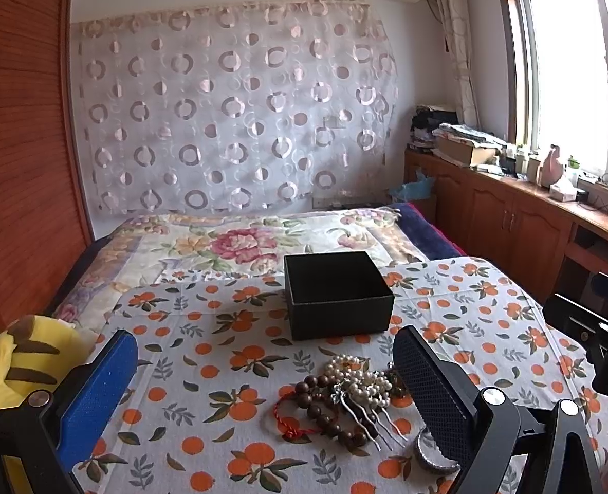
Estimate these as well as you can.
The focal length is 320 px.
Distance of the surface at [137, 262] from the lens? Tell me briefly. Answer: Somewhere near 40.3in.
what is distance of the surface at [372, 181] to the camera
Tell me briefly. Answer: I'd estimate 92.0in.
What is the direct line distance between the surface at [137, 262] and the surface at [62, 269]? Tell me briefly. Answer: It comes to 12.3in.
Okay, how far behind the surface at [62, 269] does the surface at [160, 201] sit? Tell me briefly. Answer: About 45.4in.
